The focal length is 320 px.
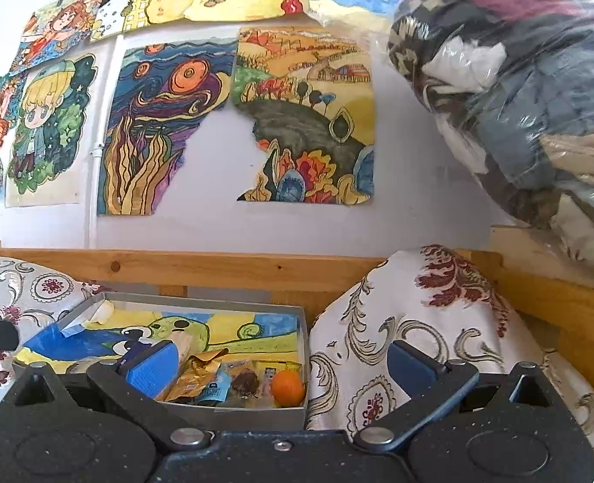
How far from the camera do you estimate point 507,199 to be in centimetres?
36.0

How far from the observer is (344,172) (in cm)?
57.4

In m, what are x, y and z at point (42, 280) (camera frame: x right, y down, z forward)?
(-0.410, 0.055, 0.400)

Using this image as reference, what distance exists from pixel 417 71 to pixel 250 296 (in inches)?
16.72

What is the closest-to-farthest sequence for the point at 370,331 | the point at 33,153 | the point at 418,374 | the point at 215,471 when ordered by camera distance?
the point at 215,471 < the point at 418,374 < the point at 370,331 < the point at 33,153

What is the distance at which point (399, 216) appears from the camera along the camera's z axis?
1.897ft

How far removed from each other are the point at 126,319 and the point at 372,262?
414 mm

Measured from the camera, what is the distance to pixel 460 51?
29.3 centimetres

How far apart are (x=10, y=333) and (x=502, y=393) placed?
505 mm

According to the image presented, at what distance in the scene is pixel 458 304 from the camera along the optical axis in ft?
0.957

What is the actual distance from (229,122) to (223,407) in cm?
48.5

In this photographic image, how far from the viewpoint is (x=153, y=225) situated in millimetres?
568

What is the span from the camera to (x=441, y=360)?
0.242 m

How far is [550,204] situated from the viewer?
10.84 inches

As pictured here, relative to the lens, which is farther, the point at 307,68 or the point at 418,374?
the point at 307,68

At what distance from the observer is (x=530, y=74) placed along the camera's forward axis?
0.238m

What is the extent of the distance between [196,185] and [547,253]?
590 millimetres

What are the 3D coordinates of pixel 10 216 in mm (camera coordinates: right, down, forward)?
(-691, -77, 552)

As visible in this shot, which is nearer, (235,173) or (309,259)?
(309,259)

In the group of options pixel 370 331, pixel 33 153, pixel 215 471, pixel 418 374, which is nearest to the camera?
pixel 215 471

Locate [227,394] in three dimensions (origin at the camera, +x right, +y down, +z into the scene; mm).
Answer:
(-65, 144, 275)

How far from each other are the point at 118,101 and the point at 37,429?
2.259 feet

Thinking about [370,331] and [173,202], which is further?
[173,202]
